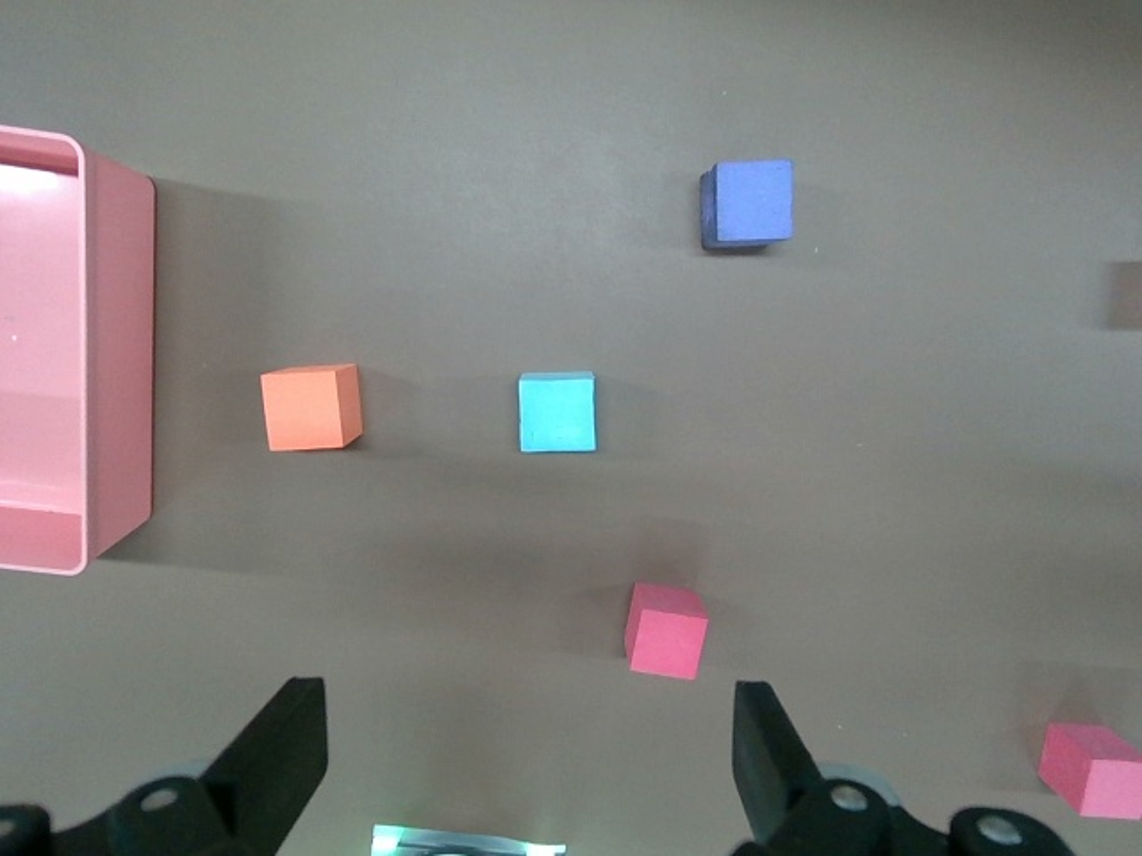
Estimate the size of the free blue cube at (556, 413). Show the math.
True size ~ 6.3 cm
Edges: (555, 374), (558, 452)
Apparent size = sqrt((558 - 555)**2 + (452 - 374)**2) = 78 px
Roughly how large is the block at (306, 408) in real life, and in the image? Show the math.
True size ~ 7.7 cm
Edges: (264, 412), (360, 403)
Apparent size = sqrt((360 - 264)**2 + (412 - 403)**2) = 96 px
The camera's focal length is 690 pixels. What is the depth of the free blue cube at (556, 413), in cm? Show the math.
Depth = focal length * true size / apparent size = 690 * 6.3 / 78 = 55.7 cm
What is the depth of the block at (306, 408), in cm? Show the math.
Depth = focal length * true size / apparent size = 690 * 7.7 / 96 = 55.3 cm
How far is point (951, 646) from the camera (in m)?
0.67
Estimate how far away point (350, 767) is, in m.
0.68
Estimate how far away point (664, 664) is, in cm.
60.4
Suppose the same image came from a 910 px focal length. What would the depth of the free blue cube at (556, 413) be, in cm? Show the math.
Depth = focal length * true size / apparent size = 910 * 6.3 / 78 = 73.5 cm
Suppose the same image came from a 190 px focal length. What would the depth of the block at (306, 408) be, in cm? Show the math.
Depth = focal length * true size / apparent size = 190 * 7.7 / 96 = 15.2 cm
